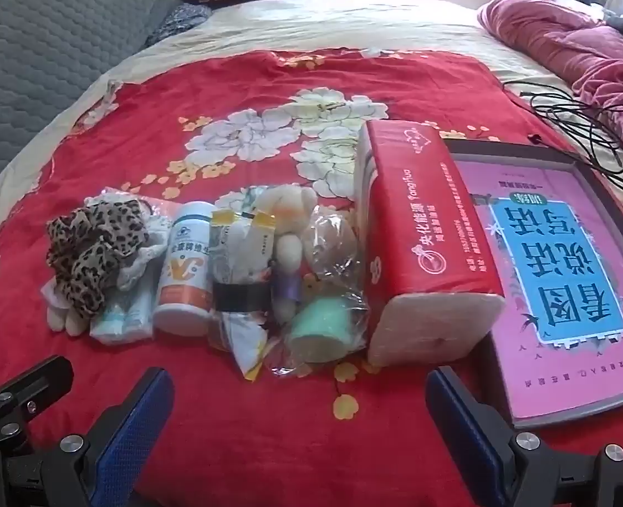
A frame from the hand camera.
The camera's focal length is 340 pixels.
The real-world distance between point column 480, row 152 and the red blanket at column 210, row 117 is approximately 15.5 inches.
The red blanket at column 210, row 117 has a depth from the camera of 19.5 inches.
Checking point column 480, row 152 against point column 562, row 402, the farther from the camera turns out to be point column 480, row 152.
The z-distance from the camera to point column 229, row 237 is 8.5 inches.
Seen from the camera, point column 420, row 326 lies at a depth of 7.3 inches.
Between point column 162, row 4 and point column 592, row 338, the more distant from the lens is point column 162, row 4.
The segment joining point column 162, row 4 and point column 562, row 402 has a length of 73.7 inches.
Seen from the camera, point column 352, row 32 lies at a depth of 32.0 inches.
